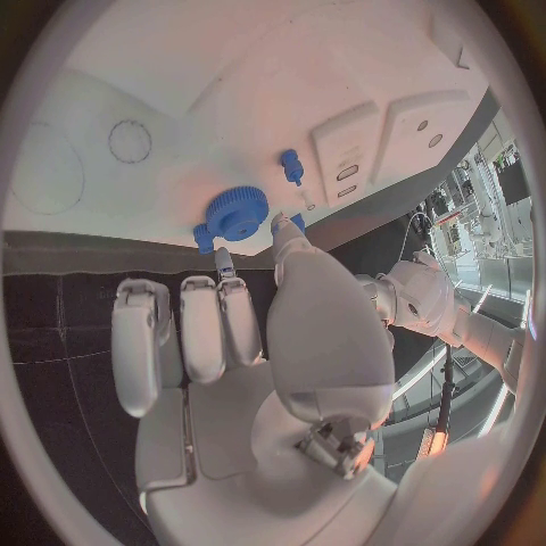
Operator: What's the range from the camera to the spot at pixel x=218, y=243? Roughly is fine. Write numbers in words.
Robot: Two hundred one millimetres
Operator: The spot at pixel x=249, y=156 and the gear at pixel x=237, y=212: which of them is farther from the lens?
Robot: The gear at pixel x=237, y=212
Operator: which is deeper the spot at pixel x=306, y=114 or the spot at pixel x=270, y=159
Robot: The spot at pixel x=270, y=159
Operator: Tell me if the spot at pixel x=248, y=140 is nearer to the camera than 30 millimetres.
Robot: Nope
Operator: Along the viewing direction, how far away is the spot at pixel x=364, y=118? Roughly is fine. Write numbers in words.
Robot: Seventy-five millimetres
